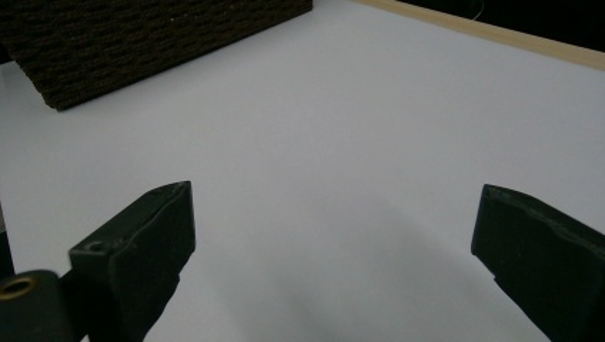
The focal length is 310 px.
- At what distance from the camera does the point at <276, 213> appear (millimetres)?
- around 228 millimetres
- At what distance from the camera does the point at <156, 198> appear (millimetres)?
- around 77 millimetres
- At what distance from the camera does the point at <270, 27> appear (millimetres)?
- around 449 millimetres
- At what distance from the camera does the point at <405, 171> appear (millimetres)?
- around 244 millimetres
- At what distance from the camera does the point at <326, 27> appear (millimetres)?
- around 438 millimetres
